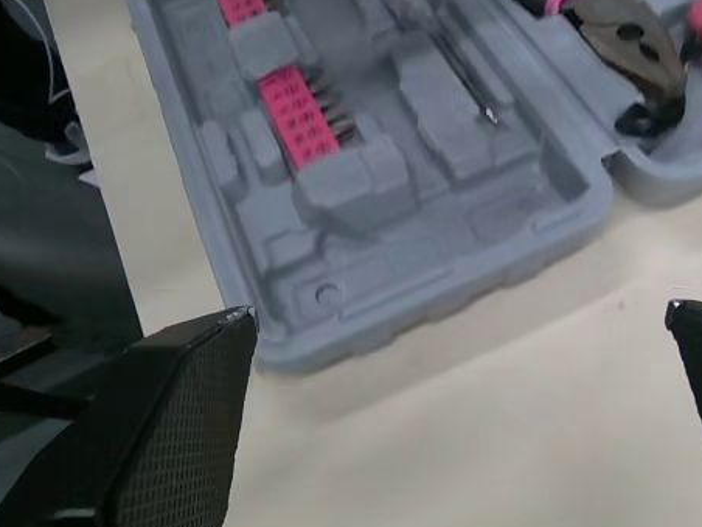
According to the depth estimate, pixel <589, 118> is 19.4 cm from the camera.
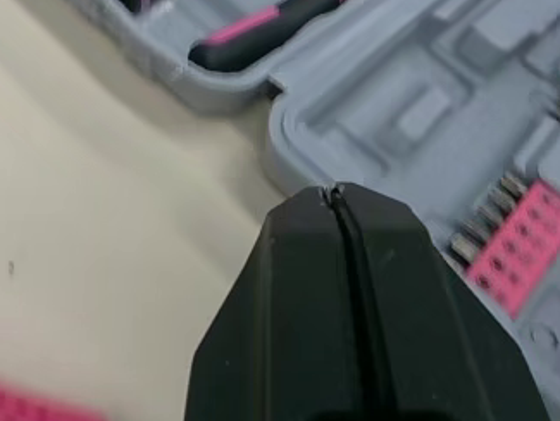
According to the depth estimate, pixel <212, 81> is 18.9 cm from the camera.
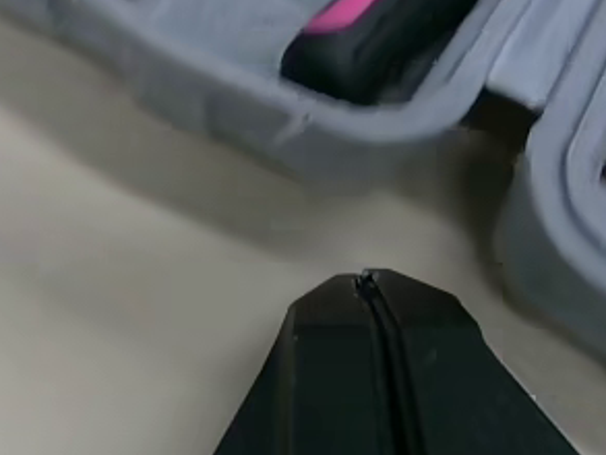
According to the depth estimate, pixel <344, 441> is 6.2 cm from the camera.
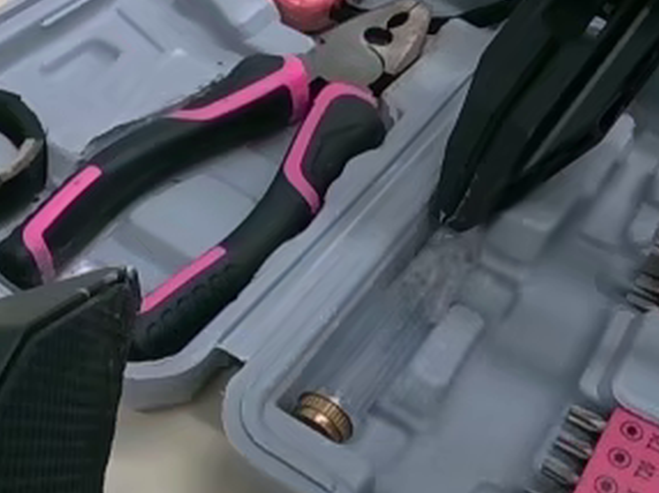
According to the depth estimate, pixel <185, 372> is 19.0 cm from the camera.
